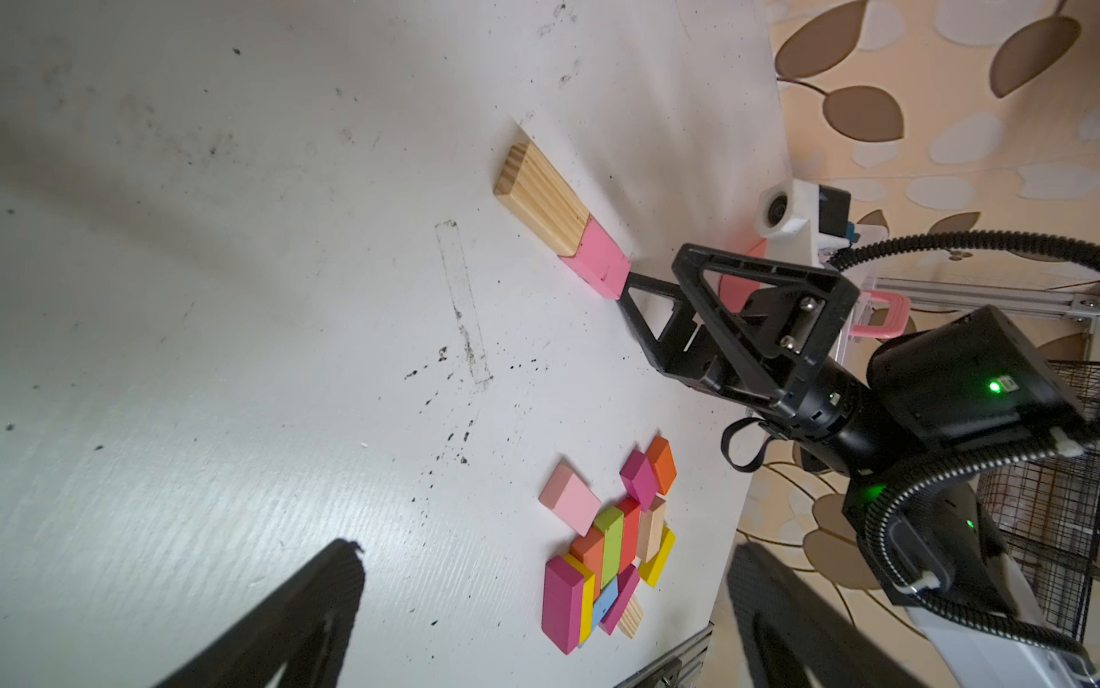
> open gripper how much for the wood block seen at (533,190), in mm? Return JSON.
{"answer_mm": 33}
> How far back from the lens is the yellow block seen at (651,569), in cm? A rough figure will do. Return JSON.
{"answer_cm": 43}
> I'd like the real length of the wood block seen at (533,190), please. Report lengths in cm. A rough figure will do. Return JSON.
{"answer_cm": 6}
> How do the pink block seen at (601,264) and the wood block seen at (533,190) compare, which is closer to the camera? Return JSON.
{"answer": "wood block"}
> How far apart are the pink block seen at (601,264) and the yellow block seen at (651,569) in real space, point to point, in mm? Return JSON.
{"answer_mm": 343}
